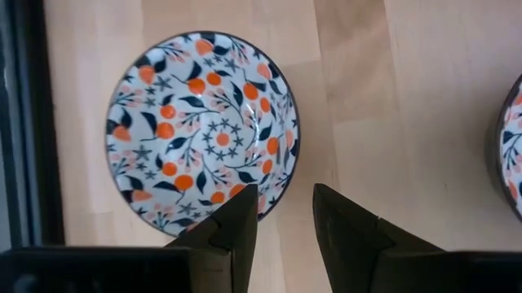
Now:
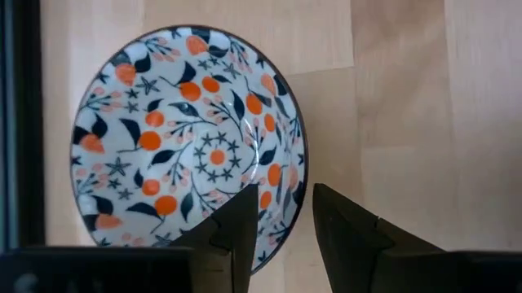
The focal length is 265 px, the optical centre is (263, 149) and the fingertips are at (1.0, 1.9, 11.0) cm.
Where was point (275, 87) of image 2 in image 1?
[269, 72]
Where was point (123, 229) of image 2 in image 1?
[154, 200]
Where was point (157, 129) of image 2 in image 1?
[170, 120]
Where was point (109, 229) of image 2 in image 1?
[143, 200]
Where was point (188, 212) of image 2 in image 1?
[203, 187]
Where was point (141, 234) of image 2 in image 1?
[169, 204]
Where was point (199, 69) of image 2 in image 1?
[204, 67]
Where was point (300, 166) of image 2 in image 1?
[294, 128]
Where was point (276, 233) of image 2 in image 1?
[281, 181]
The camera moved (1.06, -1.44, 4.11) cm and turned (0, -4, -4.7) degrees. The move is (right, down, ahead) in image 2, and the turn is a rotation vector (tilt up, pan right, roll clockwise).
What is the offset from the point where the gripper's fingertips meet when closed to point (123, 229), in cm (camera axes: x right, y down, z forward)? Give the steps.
Match in image 1: (154, 200)
Lens distortion: small
With the camera's turn undone = (154, 200) rotated by (0, 4, 4.7) degrees = (171, 191)
Parallax in x = 171 - 123 = 48 px
Pixels from centre = 171 - 263 = -92 px
Depth = (focal length · move right - pixels from centre · move ahead) / parallax = (265 · 1.06 - (-92) · 4.11) / 48 = (280.9 - (-378.12)) / 48 = 659.02 / 48 = 13.7 cm
Right of the camera = (x - centre x) · depth / focal length = (123 - 263) · 13.7 / 265 = -7.2 cm
Down from the camera = (y - centre y) · depth / focal length = (229 - 149) · 13.7 / 265 = 4.1 cm
From the fingertips = (right, down, depth) - fingertips = (-7.2, 4.1, 13.7) - (1.0, 1.9, 11.0) = (-8.2, 2.2, 2.7) cm
If I closed now, would that point be between the fingertips? no
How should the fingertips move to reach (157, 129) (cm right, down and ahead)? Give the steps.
Match in image 1: (170, 120)
Lens distortion: small
With the camera's turn undone = (170, 120) rotated by (0, 4, 4.7) degrees = (193, 114)
Parallax in x = 193 - 157 = 36 px
Pixels from centre = 193 - 263 = -70 px
Depth = (focal length · move right - pixels from centre · move ahead) / parallax = (265 · 1.06 - (-70) · 4.11) / 36 = (280.9 - (-287.7)) / 36 = 568.6 / 36 = 15.8 cm
Right of the camera = (x - centre x) · depth / focal length = (157 - 263) · 15.8 / 265 = -6.3 cm
Down from the camera = (y - centre y) · depth / focal length = (129 - 149) · 15.8 / 265 = -1.2 cm
From the fingertips = (right, down, depth) - fingertips = (-6.3, -1.2, 15.8) - (1.0, 1.9, 11.0) = (-7.3, -3.1, 4.8) cm
If I closed now, would that point be between the fingertips? no
